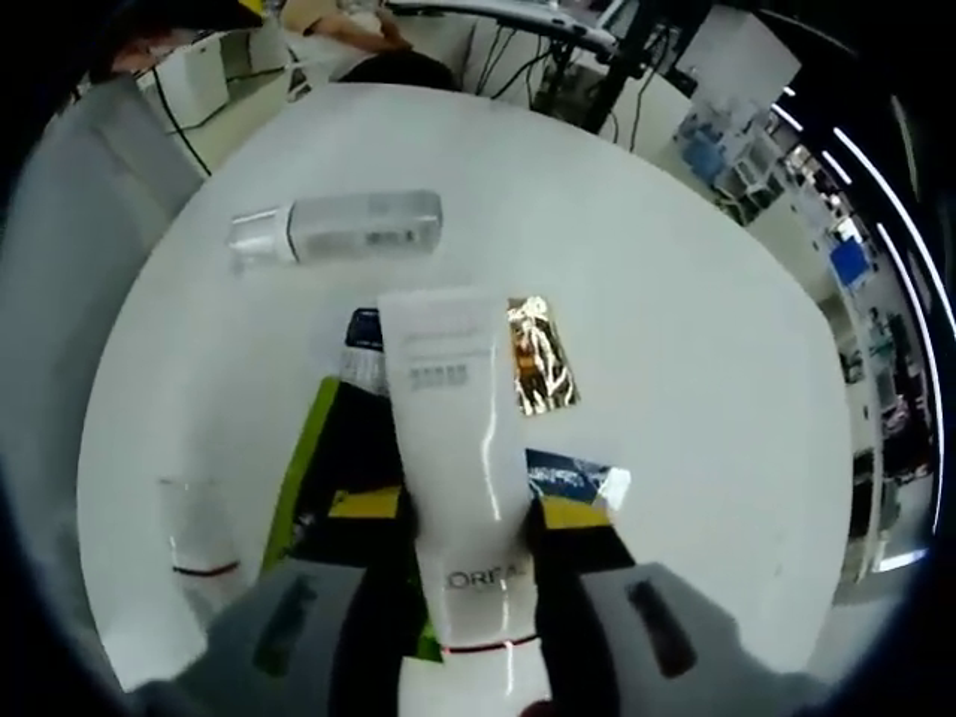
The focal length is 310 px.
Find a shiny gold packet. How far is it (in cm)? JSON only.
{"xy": [535, 350], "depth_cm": 16.2}
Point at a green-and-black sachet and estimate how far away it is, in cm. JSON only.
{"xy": [332, 450], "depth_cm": 12.2}
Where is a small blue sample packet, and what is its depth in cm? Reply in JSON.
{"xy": [575, 477], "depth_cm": 13.8}
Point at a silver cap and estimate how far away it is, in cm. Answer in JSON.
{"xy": [265, 236], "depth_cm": 12.9}
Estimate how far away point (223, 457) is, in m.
0.109
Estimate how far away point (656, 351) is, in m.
0.183
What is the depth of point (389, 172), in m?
0.195
